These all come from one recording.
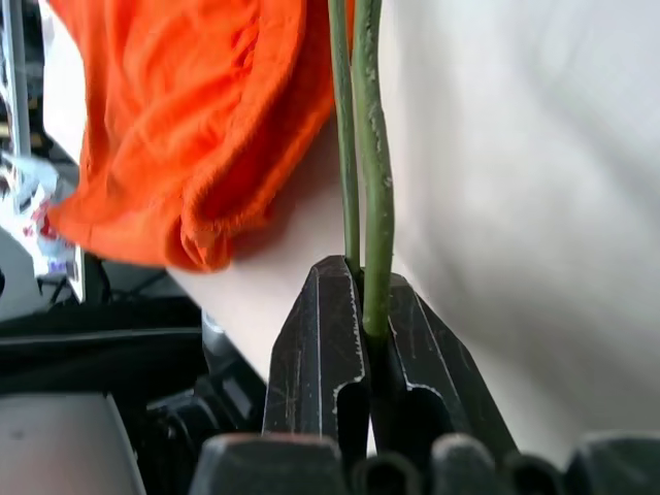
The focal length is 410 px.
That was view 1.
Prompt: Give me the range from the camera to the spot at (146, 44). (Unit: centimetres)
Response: 19.8 centimetres.

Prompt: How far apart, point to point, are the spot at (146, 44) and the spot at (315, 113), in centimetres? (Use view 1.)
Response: approx 12.3 centimetres

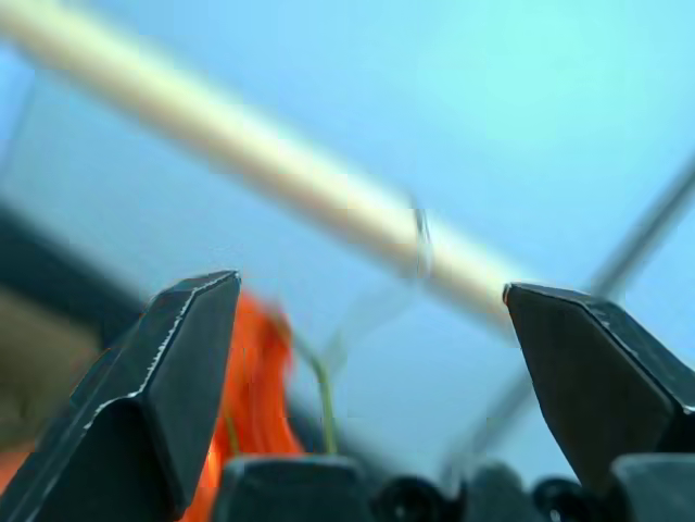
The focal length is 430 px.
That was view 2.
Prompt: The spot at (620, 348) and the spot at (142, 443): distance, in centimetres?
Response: My estimate is 7.4 centimetres.

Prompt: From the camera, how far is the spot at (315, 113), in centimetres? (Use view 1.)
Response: Somewhere near 12.9 centimetres.

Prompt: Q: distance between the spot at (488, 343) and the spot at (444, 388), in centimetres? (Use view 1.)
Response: Just about 5.2 centimetres.

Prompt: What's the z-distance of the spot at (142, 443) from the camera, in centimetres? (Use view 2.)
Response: It's roughly 6.1 centimetres from the lens.

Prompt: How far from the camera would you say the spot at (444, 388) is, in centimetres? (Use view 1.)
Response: It's 5.8 centimetres away.

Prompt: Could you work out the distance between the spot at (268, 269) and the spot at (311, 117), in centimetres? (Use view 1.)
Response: Somewhere around 6.6 centimetres.

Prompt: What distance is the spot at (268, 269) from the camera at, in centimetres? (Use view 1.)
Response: Estimated at 16.7 centimetres.

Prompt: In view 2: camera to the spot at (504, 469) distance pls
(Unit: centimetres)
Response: 5.7 centimetres, roughly.

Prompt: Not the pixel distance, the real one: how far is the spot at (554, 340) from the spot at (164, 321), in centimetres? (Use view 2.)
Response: Just about 7.4 centimetres.

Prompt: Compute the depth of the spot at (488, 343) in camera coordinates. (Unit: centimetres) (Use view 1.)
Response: Maybe 10.4 centimetres.

